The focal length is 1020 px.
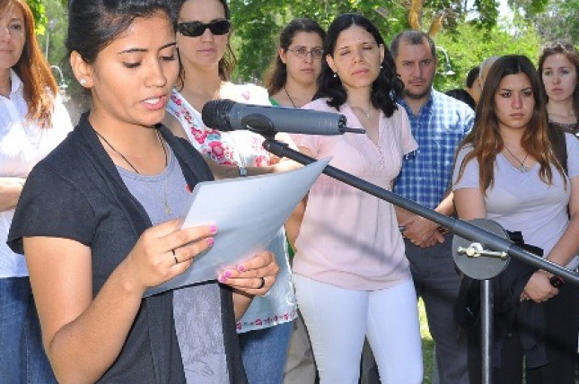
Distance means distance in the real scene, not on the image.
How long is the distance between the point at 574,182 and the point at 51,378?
2634 mm

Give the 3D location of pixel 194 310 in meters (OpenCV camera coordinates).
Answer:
(-0.22, 0.28, 2.41)

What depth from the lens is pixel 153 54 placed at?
2.34m

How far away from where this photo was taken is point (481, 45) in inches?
1156

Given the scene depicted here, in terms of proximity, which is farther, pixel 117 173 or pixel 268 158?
pixel 268 158

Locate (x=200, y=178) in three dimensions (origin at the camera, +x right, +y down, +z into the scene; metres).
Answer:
(-0.22, -0.03, 2.56)

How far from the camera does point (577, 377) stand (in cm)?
707

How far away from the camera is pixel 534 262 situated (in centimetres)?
242

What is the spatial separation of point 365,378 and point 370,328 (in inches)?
48.4

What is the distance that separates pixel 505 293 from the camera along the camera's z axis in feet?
14.8

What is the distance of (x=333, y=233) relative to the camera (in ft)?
15.2

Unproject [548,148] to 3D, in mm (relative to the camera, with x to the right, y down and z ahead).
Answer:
(1274, -214, 4946)

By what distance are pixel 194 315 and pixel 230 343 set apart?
0.13 m

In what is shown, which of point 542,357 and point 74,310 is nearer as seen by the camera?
point 74,310

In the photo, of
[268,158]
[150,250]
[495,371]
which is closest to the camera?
[150,250]

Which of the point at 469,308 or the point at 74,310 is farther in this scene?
the point at 469,308

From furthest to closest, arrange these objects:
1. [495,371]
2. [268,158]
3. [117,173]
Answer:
[495,371] → [268,158] → [117,173]

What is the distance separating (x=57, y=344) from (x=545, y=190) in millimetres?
3200

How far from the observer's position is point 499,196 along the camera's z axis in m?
4.85

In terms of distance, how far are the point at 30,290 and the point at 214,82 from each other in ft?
3.59

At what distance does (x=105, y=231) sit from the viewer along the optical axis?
7.34 ft

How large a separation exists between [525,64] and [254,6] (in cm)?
2220

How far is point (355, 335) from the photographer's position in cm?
458
